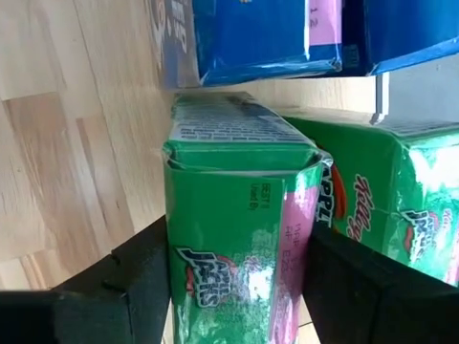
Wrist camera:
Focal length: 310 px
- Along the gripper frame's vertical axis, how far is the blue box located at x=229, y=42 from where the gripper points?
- Up: 5.9 centimetres
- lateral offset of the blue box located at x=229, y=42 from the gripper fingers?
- Left: 0.4 centimetres
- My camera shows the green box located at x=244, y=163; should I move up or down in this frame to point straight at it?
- Up
